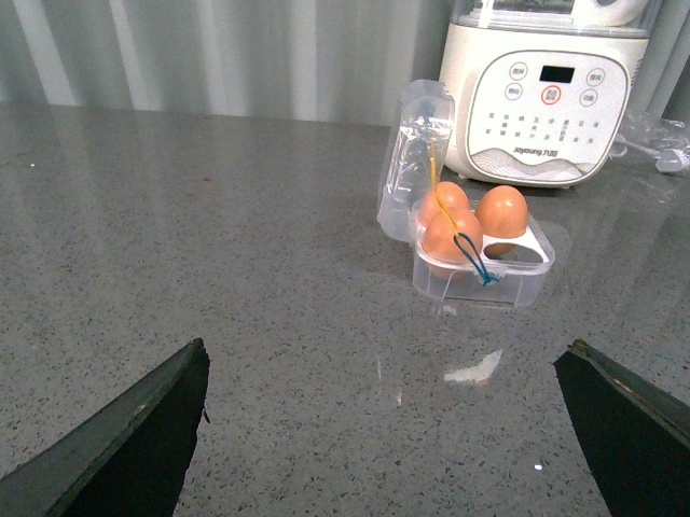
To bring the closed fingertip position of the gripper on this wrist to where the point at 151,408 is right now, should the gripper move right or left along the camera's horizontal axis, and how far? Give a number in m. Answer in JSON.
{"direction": "left", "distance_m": 0.043}

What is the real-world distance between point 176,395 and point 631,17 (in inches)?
22.36

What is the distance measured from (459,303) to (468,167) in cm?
23.7

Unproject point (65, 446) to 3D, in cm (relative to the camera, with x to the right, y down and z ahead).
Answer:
(-4.3, 2.8, 6.6)

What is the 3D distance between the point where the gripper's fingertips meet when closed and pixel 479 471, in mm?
144

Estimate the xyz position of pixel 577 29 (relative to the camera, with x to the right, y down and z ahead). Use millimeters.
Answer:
(237, -240, 434)

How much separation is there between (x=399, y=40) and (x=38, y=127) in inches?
22.99

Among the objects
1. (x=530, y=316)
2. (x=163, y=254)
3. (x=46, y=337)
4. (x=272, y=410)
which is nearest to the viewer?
(x=272, y=410)

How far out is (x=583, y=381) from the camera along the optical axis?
0.092m

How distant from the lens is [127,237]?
38.8 centimetres

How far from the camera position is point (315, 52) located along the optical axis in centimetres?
69.9

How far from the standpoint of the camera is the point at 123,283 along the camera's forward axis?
12.84 inches

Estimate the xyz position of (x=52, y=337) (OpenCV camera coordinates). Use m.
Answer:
(-0.188, 0.047, 0.274)

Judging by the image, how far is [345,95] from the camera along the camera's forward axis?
734 millimetres

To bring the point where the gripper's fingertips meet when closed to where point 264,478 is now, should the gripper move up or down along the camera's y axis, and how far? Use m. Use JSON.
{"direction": "down", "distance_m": 0.079}

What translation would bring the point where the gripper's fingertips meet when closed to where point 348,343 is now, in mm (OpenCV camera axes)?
(-6, 30, 179)

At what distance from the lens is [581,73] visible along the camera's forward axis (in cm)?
42.9

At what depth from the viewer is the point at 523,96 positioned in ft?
1.463

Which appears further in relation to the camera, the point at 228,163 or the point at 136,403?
the point at 228,163

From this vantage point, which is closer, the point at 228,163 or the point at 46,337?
the point at 46,337

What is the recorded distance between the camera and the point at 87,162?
1.794 feet

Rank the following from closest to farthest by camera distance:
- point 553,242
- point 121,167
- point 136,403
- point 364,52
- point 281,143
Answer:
1. point 136,403
2. point 553,242
3. point 121,167
4. point 281,143
5. point 364,52

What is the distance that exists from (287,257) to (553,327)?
21.3 centimetres

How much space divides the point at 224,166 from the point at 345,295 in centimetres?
31.4

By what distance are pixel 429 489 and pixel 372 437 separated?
37 millimetres

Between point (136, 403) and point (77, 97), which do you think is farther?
point (77, 97)

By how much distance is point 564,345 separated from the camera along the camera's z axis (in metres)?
0.288
